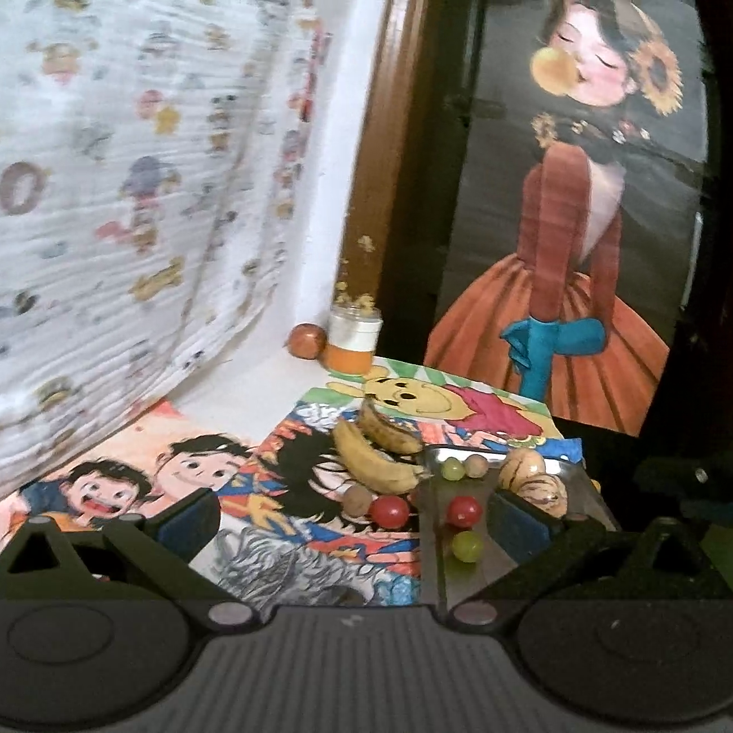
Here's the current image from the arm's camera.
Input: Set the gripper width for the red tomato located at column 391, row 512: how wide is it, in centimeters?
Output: around 3 cm
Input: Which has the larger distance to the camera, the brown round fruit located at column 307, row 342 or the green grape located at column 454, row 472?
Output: the brown round fruit
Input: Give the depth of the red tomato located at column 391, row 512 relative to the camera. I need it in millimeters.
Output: around 329 mm
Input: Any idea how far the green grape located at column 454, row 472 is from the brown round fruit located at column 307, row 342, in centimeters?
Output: around 37 cm
